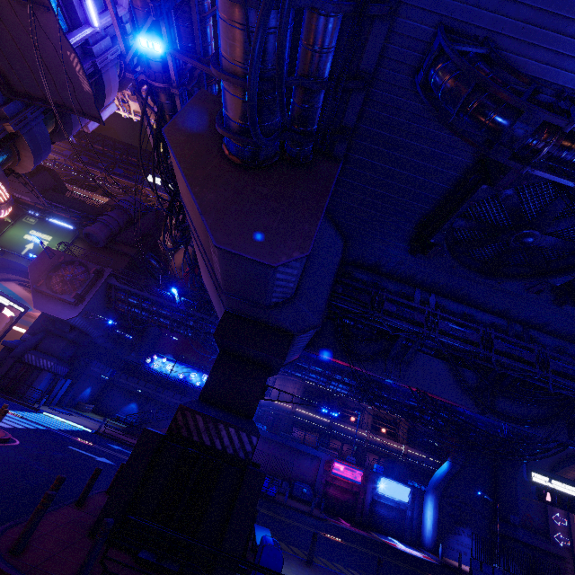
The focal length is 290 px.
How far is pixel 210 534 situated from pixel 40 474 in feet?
25.8

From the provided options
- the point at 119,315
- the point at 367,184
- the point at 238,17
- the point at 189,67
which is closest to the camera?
the point at 238,17

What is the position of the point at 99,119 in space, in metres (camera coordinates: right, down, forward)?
(-7.98, -7.14, 12.19)

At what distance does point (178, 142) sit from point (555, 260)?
44.6ft

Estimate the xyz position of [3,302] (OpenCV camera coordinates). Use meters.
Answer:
(-25.19, 1.31, 25.47)

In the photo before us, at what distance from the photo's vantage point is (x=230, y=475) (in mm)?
8688

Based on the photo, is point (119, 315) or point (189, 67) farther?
point (119, 315)

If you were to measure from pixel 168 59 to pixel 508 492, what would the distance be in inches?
1676

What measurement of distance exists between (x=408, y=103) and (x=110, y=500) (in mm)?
13887

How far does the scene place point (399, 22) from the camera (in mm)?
6836

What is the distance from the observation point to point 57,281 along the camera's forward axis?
90.2ft

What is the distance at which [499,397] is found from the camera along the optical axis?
15398 millimetres

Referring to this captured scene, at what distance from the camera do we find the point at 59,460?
13.5 metres

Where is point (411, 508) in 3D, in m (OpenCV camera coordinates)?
(12.84, 22.93, 29.89)

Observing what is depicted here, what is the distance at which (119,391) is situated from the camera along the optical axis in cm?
3666

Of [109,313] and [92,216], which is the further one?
[92,216]

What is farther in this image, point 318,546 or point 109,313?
point 109,313

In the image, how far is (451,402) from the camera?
15.3 m

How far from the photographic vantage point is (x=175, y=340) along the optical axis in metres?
47.5

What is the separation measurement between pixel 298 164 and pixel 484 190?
18.4ft

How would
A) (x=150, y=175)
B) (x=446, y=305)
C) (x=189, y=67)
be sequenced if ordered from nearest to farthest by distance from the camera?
1. (x=189, y=67)
2. (x=446, y=305)
3. (x=150, y=175)

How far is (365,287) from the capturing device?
42.3ft

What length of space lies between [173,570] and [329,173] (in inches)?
466
